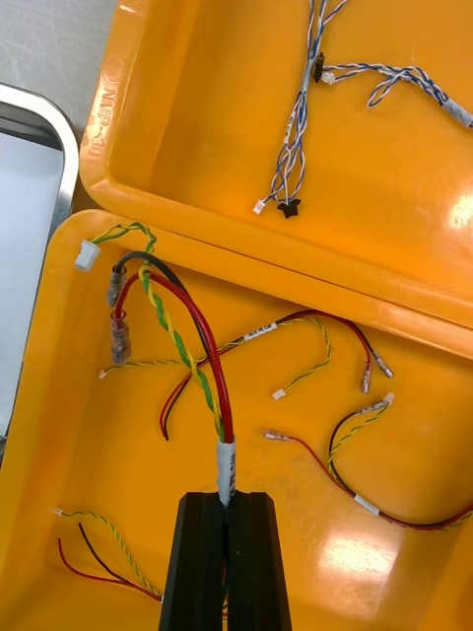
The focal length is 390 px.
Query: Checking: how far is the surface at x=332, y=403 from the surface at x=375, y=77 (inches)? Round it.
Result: ~8 inches
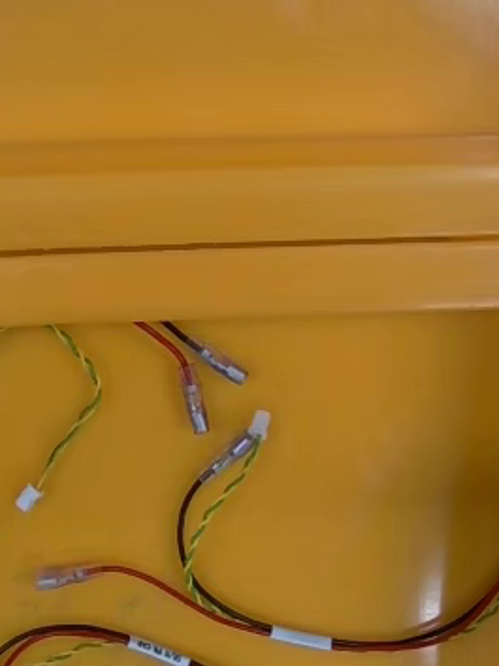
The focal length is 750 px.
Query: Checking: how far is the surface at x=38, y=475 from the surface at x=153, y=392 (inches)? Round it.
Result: ~2 inches
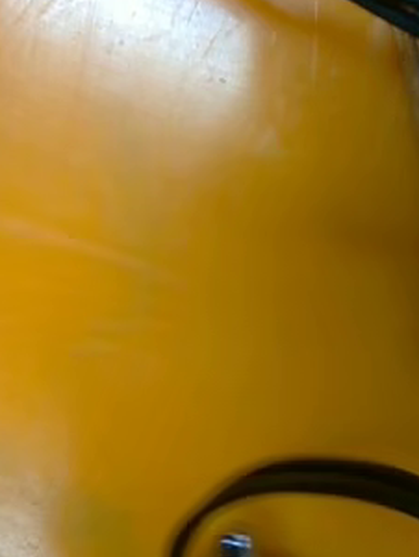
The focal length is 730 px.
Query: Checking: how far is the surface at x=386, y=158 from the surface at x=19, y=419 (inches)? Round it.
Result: ~2 inches
